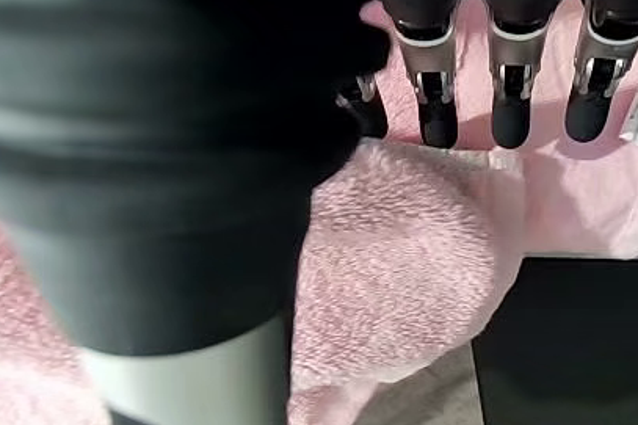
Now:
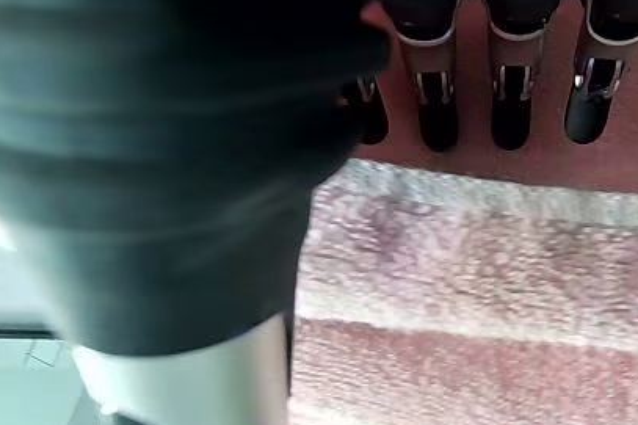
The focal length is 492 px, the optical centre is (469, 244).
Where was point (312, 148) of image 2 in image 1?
on the gripper
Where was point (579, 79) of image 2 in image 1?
on the gripper
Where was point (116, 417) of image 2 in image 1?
on the gripper
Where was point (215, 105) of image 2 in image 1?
on the gripper
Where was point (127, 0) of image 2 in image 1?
on the gripper
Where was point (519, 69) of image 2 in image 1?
on the gripper
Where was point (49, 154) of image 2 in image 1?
on the gripper
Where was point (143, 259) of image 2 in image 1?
on the gripper
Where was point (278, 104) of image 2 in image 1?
on the gripper
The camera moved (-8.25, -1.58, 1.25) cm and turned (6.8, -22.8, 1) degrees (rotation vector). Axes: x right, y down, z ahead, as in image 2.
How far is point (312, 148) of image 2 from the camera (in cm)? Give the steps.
Same point in image 1: it moves with the camera, so can't triangulate
Depth by eye ~ 6.0 cm
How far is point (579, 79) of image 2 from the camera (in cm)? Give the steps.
Same point in image 1: it moves with the camera, so can't triangulate
Depth by eye ~ 11.4 cm
